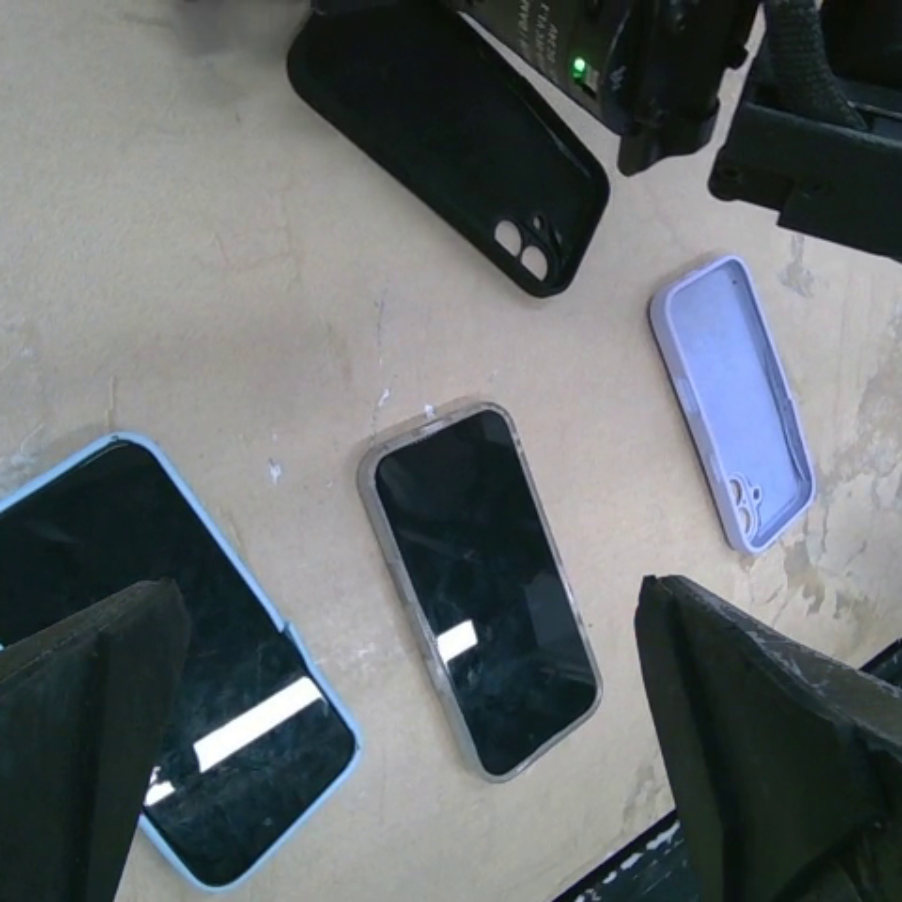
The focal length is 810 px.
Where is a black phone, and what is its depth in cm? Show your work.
Position in the image: (446, 483)
Edge pixels: (423, 424), (545, 748)
Size in pixels = √((545 - 423)² + (748 - 424)²) = 346 px
Actual size ≈ 15.1 cm
Distance from the camera = focal length × actual size / size in pixels = 810 × 15.1 / 346 = 35.3 cm
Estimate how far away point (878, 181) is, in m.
0.161
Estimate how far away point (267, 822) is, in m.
0.282
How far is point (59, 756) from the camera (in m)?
0.101
